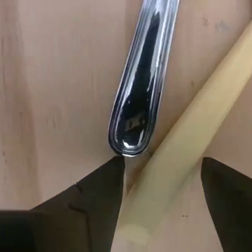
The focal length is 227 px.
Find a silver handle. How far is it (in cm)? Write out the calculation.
Location: (141, 98)
Opposite edges: (123, 71), (163, 81)
Apparent span = sqrt((163 - 123)^2 + (81 - 71)^2) = 41 px
Physical span: about 1.7 cm
Distance from the camera = focal length * physical span / apparent span = 227 * 1.7 / 41 = 9.4 cm
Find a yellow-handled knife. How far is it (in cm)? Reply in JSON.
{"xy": [191, 129], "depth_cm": 10.1}
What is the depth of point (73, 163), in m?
0.107
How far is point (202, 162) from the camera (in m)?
0.104
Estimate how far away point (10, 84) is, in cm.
9.3
